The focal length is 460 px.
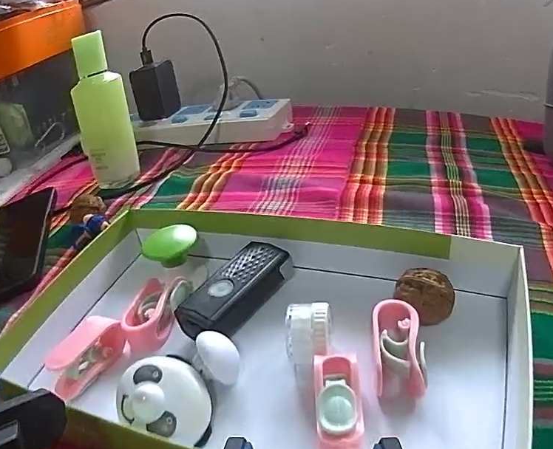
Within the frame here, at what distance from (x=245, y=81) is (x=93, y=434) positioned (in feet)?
1.872

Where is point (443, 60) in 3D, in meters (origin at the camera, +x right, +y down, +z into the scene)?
(0.216, -0.232, 0.561)

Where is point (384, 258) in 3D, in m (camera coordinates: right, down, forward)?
(0.059, 0.018, 0.243)

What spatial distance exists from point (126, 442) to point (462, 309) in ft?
0.575

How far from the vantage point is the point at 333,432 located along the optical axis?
14.7 centimetres

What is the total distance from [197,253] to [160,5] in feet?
1.659

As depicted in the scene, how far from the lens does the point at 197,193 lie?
1.250 feet

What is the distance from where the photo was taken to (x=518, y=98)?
1.806 feet

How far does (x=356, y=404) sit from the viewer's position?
15.8 centimetres

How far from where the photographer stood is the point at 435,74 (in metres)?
0.574

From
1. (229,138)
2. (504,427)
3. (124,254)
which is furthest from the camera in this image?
(229,138)

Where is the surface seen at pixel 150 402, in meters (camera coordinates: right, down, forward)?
(-0.052, 0.070, 0.169)

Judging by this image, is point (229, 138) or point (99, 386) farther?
point (229, 138)

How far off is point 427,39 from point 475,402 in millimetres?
518

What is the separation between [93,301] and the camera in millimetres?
266

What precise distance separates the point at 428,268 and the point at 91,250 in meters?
0.197

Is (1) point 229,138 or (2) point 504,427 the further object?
(1) point 229,138

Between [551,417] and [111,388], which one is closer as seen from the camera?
[551,417]

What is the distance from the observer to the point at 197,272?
0.279m

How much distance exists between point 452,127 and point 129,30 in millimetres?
496

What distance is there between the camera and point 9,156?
0.579 m

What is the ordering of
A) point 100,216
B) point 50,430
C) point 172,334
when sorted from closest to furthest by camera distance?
point 50,430
point 172,334
point 100,216

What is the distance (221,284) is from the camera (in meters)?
0.229
